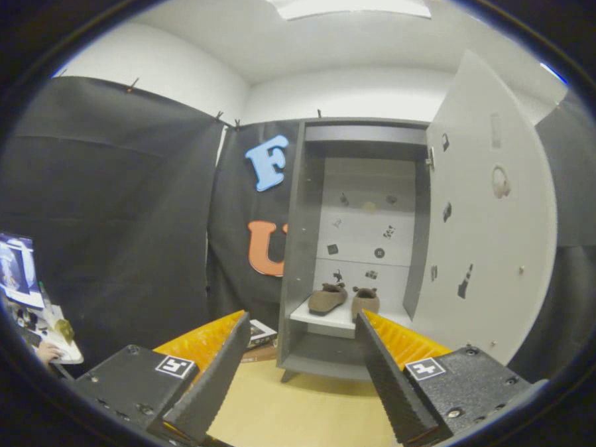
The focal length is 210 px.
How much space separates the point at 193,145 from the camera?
102.1 cm

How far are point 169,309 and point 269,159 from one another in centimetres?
108.4

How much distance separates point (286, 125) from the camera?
1135 millimetres

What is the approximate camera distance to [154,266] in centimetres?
85.8

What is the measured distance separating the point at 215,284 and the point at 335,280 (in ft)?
2.35

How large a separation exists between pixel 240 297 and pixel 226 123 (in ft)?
3.98

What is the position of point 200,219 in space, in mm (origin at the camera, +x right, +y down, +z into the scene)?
(-533, -30, 1084)

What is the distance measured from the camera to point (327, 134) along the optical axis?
0.56 meters

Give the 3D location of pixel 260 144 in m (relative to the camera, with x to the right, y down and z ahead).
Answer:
(-0.223, -0.534, 1.162)

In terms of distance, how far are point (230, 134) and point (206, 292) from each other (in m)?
1.11

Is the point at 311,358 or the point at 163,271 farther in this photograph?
the point at 163,271

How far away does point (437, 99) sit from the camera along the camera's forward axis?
1022 mm

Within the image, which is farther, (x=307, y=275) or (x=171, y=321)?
(x=171, y=321)

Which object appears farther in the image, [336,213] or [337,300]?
[336,213]

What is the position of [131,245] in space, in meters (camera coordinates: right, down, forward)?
(-0.778, 0.110, 0.762)

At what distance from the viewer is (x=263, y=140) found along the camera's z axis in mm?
1162

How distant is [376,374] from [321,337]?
752 millimetres

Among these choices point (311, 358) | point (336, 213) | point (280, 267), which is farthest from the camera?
point (280, 267)

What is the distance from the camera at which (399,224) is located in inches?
27.74

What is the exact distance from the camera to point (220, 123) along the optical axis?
1151 mm

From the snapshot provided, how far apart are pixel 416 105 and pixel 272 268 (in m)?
1.55

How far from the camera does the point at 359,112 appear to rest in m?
1.29

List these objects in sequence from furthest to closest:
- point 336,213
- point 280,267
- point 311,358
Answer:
1. point 280,267
2. point 336,213
3. point 311,358
